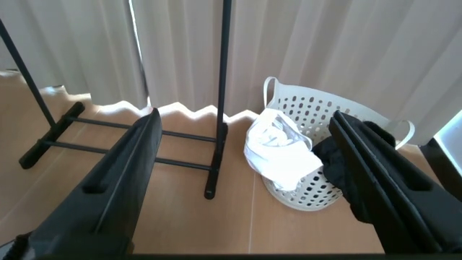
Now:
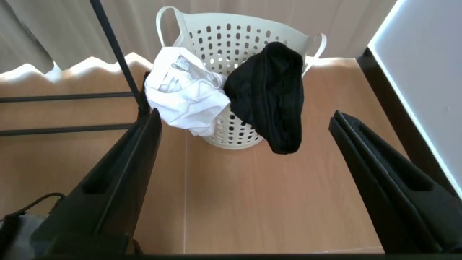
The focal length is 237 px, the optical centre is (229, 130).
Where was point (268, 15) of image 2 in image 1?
[343, 95]
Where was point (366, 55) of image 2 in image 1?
[430, 145]
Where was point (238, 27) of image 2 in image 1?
[320, 101]
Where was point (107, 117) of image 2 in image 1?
[185, 155]
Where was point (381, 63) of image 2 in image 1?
[448, 154]
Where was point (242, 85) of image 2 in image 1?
[334, 152]
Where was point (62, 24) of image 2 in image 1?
[169, 74]
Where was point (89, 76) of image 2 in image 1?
[172, 118]
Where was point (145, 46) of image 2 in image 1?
[230, 102]
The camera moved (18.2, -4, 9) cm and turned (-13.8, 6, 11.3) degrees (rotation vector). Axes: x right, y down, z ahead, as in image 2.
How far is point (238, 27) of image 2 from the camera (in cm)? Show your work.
Same point in image 1: (320, 101)
Lens distortion: small
With the camera's turn undone = (320, 101) rotated by (13.8, -6, -11.3) degrees = (284, 26)
Disparity in x = 284 − 238 = 46 px
Pixels from centre = 284 − 229 = 55 px
Depth = (focal length × move right − pixels from centre × move ahead) / disparity = (237 × 18.2 − 55 × 9) / 46 = (4313.4 − 495) / 46 = 3818.4 / 46 = 83.0 cm
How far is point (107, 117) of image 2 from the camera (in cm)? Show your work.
Same point in image 1: (185, 155)
Lens distortion: small
With the camera's turn undone = (185, 155) rotated by (13.8, -6, -11.3) degrees = (159, 109)
Disparity in x = 159 − 107 = 52 px
Pixels from centre = 159 − 229 = -70 px
Depth = (focal length × move right − pixels from centre × move ahead) / disparity = (237 × 18.2 − (-70) × 9) / 52 = (4313.4 − (-630)) / 52 = 4943.4 / 52 = 95.1 cm
